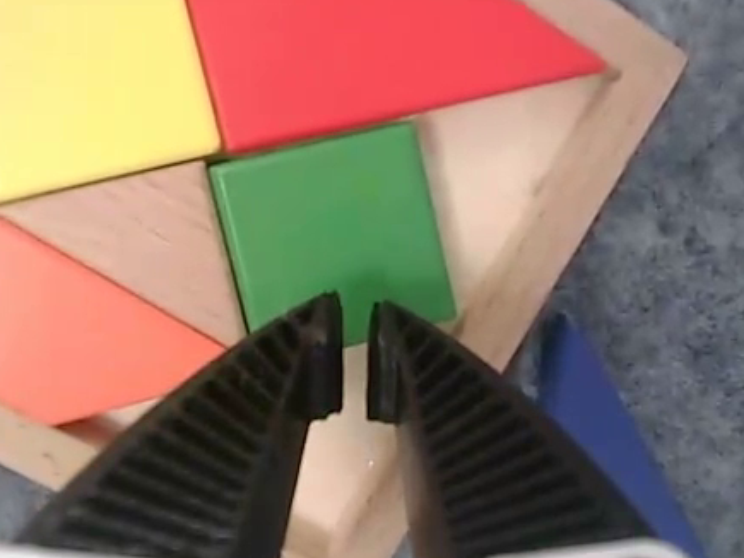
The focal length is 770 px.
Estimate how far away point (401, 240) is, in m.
0.132
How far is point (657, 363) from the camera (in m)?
0.155
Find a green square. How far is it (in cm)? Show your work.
Position in the image: (330, 221)
Opposite edges: (232, 265), (435, 219)
Size in pixels = sqrt((435 - 232)**2 + (265 - 219)**2) = 208 px
Physical size ~ 3.5 cm
Distance = focal length * physical size / size in pixels = 770 * 3.5 / 208 = 13.0 cm
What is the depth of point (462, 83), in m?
0.132
